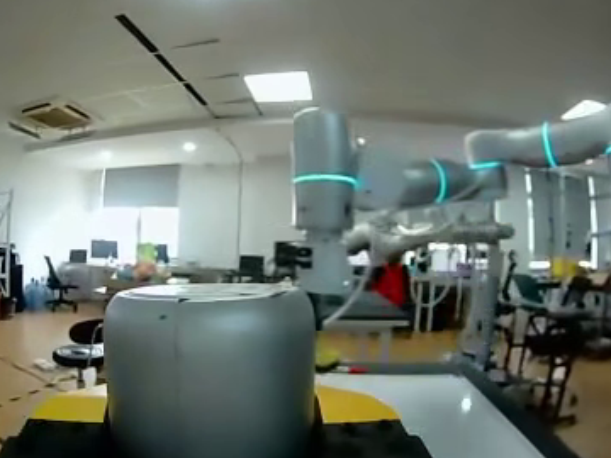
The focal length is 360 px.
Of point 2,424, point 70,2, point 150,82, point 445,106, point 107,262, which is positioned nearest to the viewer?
point 2,424

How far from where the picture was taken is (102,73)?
8.805 feet

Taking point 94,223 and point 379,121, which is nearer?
point 379,121

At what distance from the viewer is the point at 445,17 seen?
213.9 cm

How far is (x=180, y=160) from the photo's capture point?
5063 millimetres

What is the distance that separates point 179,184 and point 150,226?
780 millimetres

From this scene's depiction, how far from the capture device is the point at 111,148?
449.0 cm

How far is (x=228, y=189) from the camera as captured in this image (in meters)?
5.06

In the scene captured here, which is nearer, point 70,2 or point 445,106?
point 70,2

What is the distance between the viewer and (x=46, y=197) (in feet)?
14.55

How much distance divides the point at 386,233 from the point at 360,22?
1575 millimetres

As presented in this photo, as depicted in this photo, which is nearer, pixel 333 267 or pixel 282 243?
pixel 333 267

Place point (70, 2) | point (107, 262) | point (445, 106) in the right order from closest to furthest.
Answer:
point (70, 2) → point (445, 106) → point (107, 262)

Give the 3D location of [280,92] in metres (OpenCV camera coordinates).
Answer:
(-0.202, -1.371, 3.437)

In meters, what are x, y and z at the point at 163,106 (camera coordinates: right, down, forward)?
(-1.525, -1.397, 3.615)

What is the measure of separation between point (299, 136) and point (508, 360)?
102.03 inches

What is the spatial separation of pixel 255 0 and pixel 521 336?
324.0cm

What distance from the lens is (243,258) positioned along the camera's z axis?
15.752ft

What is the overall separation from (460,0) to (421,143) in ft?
8.97

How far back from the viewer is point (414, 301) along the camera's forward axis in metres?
4.61

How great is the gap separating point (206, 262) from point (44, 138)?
304.1cm

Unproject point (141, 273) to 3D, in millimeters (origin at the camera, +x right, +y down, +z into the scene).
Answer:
(-1058, 298, 2154)

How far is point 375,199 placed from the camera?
612 mm
